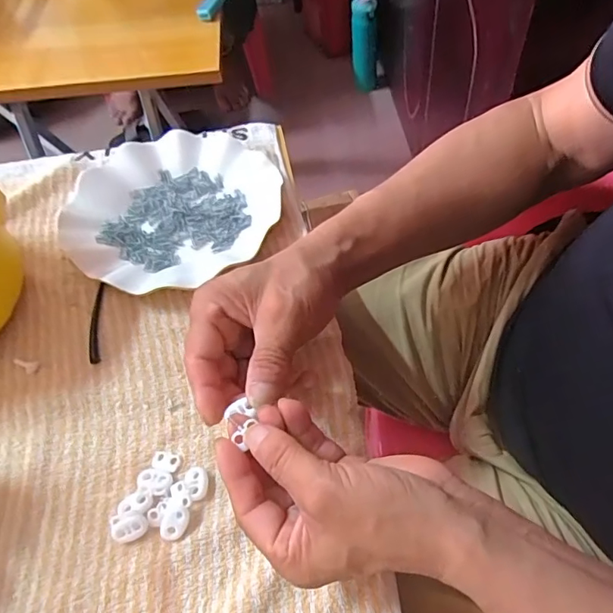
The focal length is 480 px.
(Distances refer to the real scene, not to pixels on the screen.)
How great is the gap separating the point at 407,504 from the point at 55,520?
243 millimetres

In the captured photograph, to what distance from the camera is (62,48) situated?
68.4 cm

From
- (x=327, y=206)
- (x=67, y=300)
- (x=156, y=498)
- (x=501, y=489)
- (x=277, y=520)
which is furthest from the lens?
(x=327, y=206)

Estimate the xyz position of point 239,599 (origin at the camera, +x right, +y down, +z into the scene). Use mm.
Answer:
(-40, 176, 272)

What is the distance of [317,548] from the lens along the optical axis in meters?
0.224

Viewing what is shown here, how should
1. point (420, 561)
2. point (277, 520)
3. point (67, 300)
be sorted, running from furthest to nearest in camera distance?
point (67, 300) → point (277, 520) → point (420, 561)

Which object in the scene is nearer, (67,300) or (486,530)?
(486,530)

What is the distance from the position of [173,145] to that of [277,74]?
1.159m

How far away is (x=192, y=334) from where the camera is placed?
30.0cm

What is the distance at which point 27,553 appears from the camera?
310mm

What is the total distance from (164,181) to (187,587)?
35.9 centimetres

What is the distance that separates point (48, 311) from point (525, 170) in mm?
403

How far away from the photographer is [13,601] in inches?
11.56

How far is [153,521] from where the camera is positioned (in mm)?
307

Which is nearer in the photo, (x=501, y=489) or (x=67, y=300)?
(x=501, y=489)

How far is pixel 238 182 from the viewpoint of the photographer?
1.569 ft

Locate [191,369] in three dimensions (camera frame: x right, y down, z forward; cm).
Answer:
(-6.7, 4.0, 29.3)

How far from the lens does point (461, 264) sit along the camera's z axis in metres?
0.468

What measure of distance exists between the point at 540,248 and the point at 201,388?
344 millimetres

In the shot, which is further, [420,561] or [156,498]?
[156,498]

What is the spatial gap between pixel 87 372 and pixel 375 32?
1.291 m

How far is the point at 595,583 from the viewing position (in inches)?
8.15

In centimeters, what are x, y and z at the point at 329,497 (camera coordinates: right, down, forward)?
(1.1, 9.1, 21.7)
